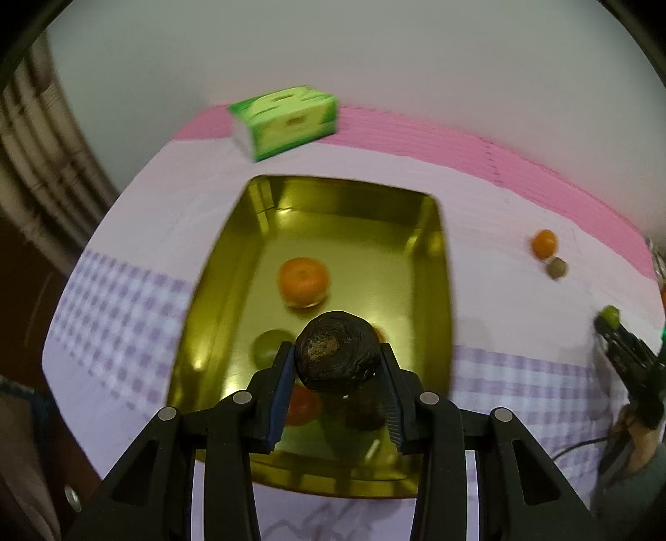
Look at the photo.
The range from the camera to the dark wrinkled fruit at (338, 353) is 0.10 meters.
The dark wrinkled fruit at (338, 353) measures 0.04 meters across.
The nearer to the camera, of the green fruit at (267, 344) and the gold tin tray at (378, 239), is the green fruit.
